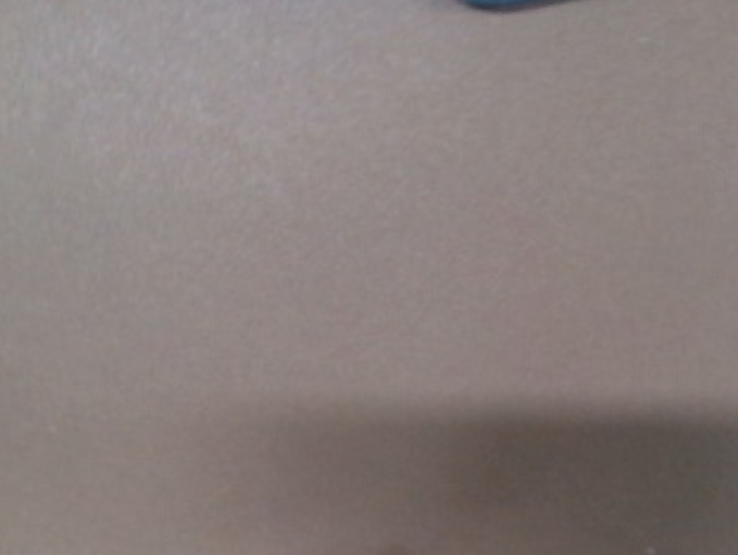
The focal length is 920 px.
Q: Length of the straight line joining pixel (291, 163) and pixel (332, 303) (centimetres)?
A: Roughly 2.8 cm.
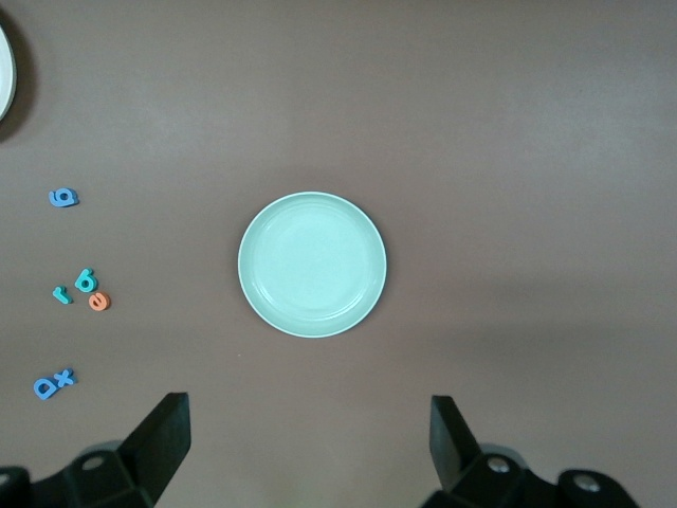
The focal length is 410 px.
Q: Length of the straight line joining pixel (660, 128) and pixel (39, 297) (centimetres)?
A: Roughly 89.0 cm.
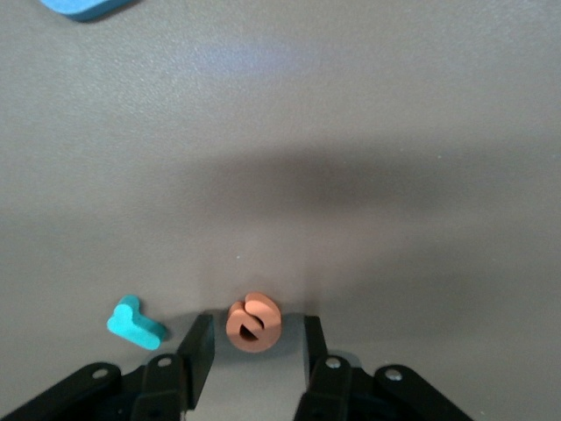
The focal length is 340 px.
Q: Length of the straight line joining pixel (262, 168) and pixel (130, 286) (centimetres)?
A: Roughly 8.1 cm.
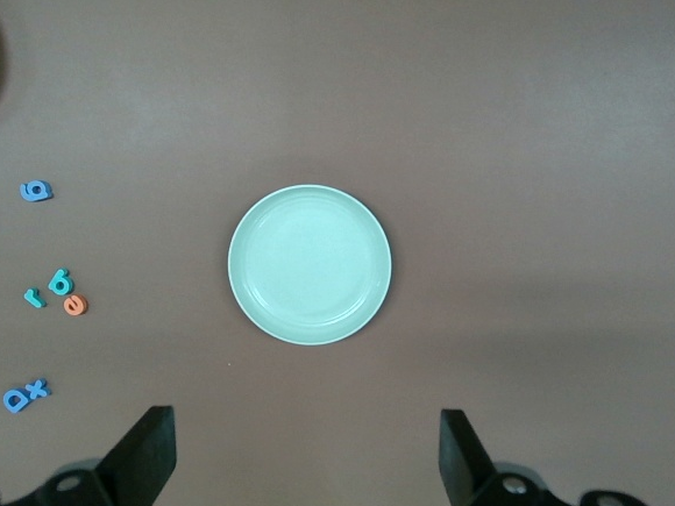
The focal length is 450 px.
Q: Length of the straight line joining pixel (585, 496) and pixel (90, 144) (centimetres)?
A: Roughly 61.3 cm.
